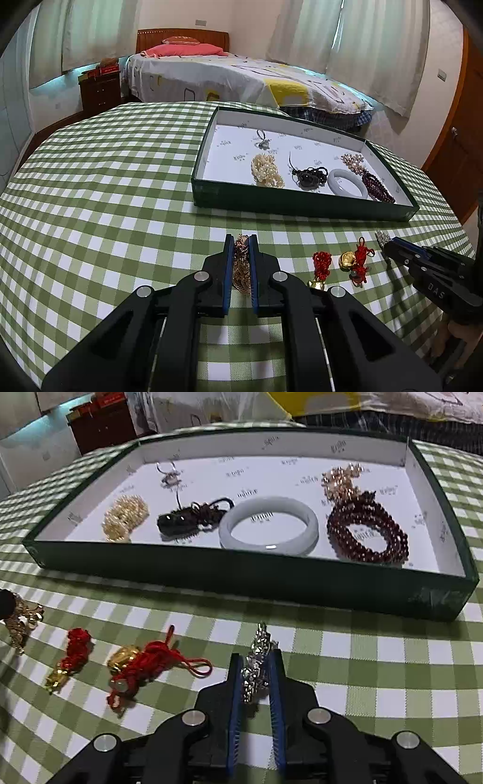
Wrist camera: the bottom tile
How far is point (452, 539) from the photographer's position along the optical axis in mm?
138

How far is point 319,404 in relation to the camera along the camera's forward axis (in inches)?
18.21

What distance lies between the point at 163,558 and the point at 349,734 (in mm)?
132

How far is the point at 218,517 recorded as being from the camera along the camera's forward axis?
216 mm

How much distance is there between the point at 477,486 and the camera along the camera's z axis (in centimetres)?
22.8

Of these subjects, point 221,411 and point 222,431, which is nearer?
point 222,431

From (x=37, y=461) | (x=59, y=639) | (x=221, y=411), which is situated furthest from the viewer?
(x=37, y=461)

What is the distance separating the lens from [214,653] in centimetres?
14.5

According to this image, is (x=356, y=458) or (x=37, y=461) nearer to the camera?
(x=356, y=458)

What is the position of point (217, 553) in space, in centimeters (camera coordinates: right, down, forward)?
(-1.2, -1.7, 14.3)

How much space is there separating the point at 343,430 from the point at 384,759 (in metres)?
0.30

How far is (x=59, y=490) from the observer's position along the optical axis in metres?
0.37

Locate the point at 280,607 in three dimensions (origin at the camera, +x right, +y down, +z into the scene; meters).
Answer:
(0.021, 0.011, 0.158)

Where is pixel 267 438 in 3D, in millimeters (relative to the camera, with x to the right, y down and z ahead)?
(28, -166, 288)

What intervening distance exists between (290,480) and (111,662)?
21.3 centimetres

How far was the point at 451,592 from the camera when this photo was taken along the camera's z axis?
0.11 meters

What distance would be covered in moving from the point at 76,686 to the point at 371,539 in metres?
0.21

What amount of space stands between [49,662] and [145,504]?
0.520ft

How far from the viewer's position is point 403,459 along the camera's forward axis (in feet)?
0.82

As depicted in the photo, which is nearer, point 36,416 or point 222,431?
point 222,431

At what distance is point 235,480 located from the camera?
268mm

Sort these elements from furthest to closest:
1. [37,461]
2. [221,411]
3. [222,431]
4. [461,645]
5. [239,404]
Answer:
[37,461] → [221,411] → [239,404] → [222,431] → [461,645]

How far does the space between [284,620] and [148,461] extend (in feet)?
1.02
